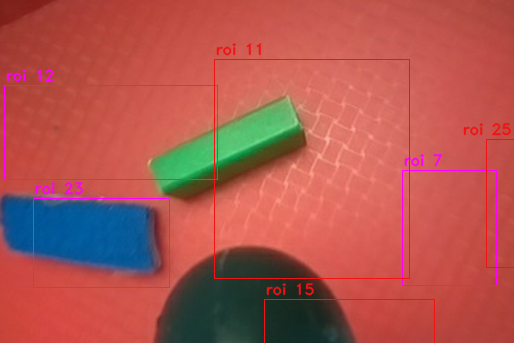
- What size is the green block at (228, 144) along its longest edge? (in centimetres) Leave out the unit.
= 6.2
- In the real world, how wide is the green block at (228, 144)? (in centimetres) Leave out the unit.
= 2.2
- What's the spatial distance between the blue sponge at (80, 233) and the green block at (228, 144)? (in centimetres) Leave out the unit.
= 7.7
